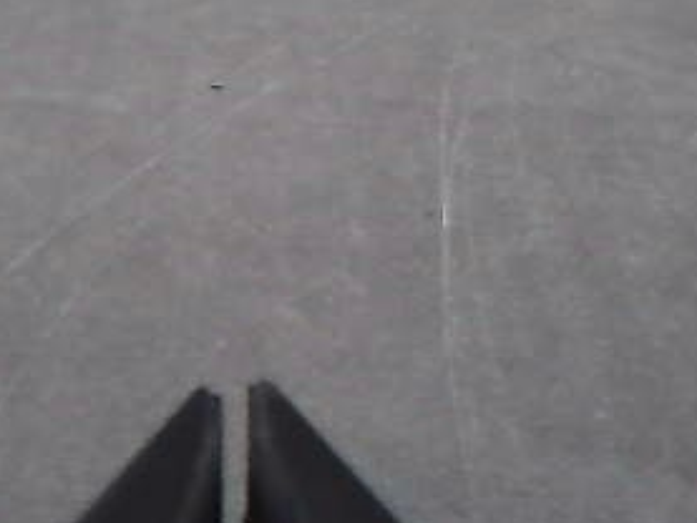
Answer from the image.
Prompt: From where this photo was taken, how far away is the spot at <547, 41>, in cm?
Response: The camera is separated from the spot at <547, 41> by 53.3 centimeters.

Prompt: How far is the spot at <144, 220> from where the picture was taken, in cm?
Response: The estimated depth of the spot at <144, 220> from the camera is 37.4 centimeters.

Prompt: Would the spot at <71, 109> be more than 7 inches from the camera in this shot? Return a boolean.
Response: True

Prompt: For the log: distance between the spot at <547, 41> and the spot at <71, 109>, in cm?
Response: distance from the spot at <547, 41> to the spot at <71, 109> is roughly 22.9 centimeters

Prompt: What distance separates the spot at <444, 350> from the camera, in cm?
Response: Relative to the camera, the spot at <444, 350> sits at a depth of 34.1 centimeters.

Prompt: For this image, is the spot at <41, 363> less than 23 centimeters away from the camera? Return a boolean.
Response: False

